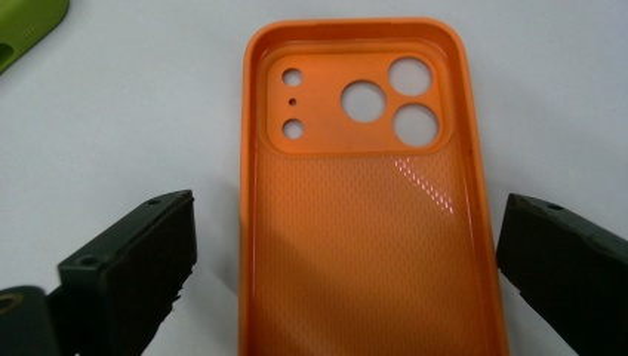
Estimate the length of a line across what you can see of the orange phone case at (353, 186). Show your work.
True size ~ 7.7 cm
Opposite edges: (240, 186), (485, 186)
Size in pixels = 485 - 240 = 245 px
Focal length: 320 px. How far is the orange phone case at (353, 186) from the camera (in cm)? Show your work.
Distance = focal length * true size / size in pixels = 320 * 7.7 / 245 = 10.1 cm
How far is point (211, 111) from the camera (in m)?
0.115
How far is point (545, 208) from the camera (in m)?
0.073
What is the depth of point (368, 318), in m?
0.098
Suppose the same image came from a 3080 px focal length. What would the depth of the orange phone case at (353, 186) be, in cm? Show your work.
Distance = focal length * true size / size in pixels = 3080 * 7.7 / 245 = 96.8 cm
